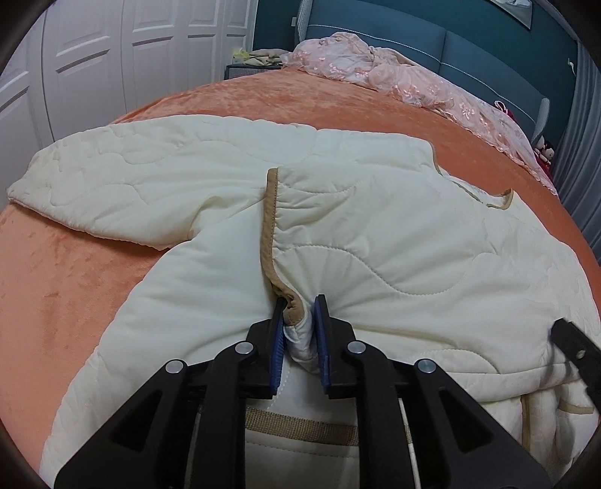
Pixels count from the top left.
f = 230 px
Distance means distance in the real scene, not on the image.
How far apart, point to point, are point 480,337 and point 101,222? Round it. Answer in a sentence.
The direct distance between point 480,337 and point 101,222 works out to 10 in.
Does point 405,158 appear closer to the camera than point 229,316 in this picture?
no
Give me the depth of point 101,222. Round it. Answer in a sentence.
Point 101,222 appears at a camera distance of 5 in.
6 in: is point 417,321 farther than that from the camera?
no
